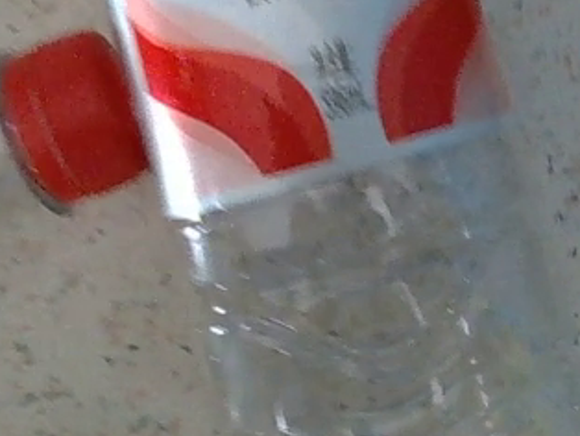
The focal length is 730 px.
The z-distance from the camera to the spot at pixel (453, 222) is 4 in.
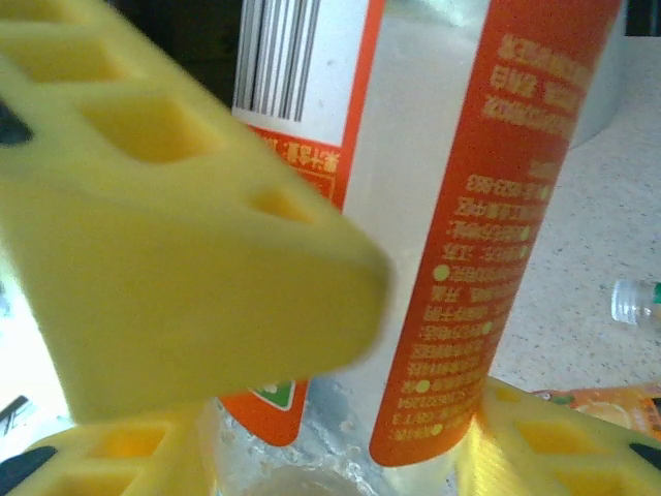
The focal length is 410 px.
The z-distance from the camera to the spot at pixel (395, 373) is 2 in.
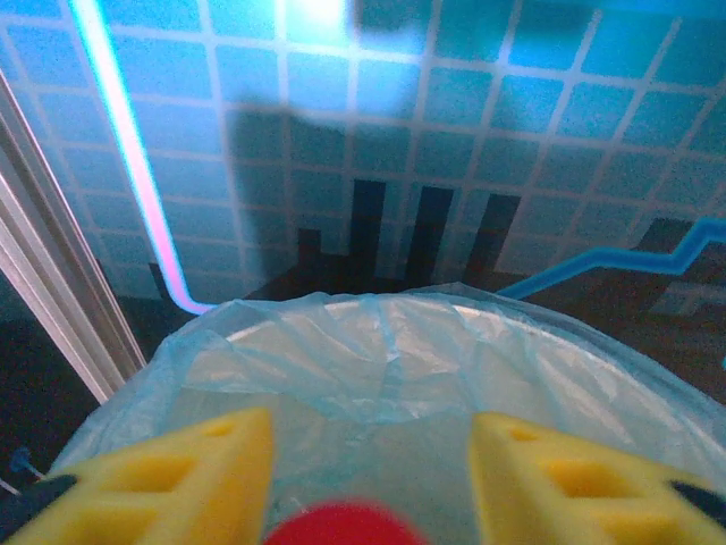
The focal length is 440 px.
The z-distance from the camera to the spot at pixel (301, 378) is 7 in.
